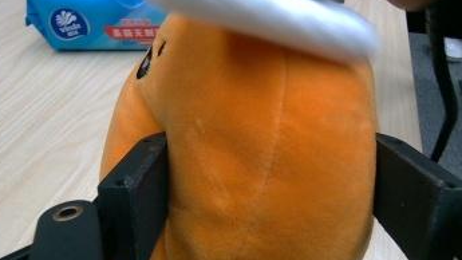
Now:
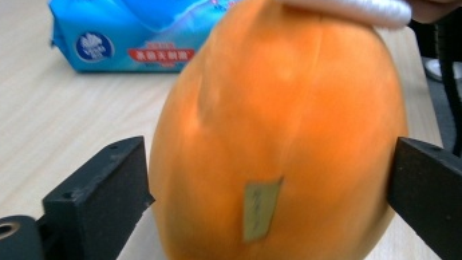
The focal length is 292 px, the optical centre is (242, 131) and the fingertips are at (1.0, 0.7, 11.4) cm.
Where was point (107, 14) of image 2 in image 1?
out of view
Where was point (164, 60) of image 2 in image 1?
[140, 38]
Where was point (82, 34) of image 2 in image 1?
[56, 11]
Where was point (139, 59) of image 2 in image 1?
[116, 37]
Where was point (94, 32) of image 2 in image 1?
[68, 9]
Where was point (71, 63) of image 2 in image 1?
[49, 41]
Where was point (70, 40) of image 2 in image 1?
[44, 18]
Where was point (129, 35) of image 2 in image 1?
[103, 12]
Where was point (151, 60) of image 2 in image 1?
[128, 38]
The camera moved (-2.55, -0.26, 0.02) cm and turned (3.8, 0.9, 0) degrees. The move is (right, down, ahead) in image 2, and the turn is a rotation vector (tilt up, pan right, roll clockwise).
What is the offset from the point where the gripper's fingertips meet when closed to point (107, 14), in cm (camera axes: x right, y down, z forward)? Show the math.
Same point in image 1: out of view, so can't triangulate
Estimated depth ≈ 25.3 cm
Right of the camera ≈ -11.8 cm
Down from the camera ≈ -10.3 cm
Offset = (right, down, depth) - fingertips = (-11.8, -10.3, 25.3) - (1.0, 0.7, 11.4) = (-12.8, -11.0, 13.9) cm
Between the fingers? no
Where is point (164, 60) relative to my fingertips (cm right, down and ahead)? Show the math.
Same point in image 1: (140, 38)
Lens distortion: small
Corrected for the turn = (140, 38) rotated by (-3.8, -0.9, 0) degrees = (137, 58)
Disparity in x = 137 - 164 = -27 px
Pixels from centre = 137 - 242 = -105 px
Depth = (focal length · move right - pixels from centre · move ahead) / disparity = (292 · (-2.55) - (-105) · 0.02) / (-27) = (-744.6 - (-2.1)) / (-27) = -742.5 / (-27) = 27.5 cm
Right of the camera = (x - centre x) · depth / focal length = (164 - 242) · 27.5 / 292 = -7.3 cm
Down from the camera = (y - centre y) · depth / focal length = (60 - 131) · 27.5 / 292 = -6.7 cm
Offset = (right, down, depth) - fingertips = (-7.3, -6.7, 27.5) - (1.0, 0.7, 11.4) = (-8.3, -7.4, 16.1) cm
Between the fingers? no
